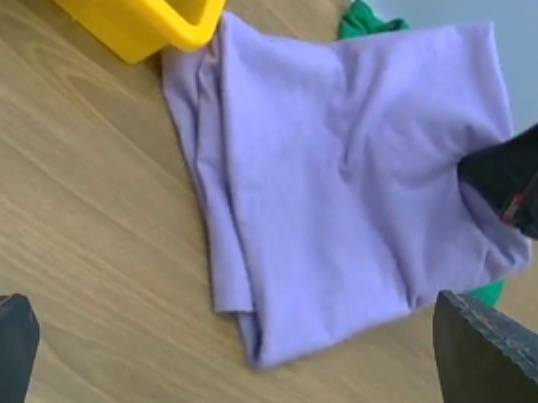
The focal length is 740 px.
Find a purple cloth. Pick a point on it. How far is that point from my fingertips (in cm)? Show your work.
Where the fingertips would meet: at (233, 311), depth ≈ 14.9 cm
Purple cloth: at (322, 149), depth ≈ 53.7 cm
Ahead = object depth - fingertip depth = 53.7 - 14.9 = 38.8 cm
Right of the fingertips ≈ 4.9 cm
Down from the fingertips ≈ -7.5 cm
Total distance = √(ahead² + right² + down²) = √(38.8² + 4.9² + (-7.5)²) = 39.8 cm
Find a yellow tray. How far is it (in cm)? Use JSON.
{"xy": [138, 14], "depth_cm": 40.5}
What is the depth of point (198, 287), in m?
0.448
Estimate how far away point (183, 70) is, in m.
0.480
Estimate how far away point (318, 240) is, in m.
0.517
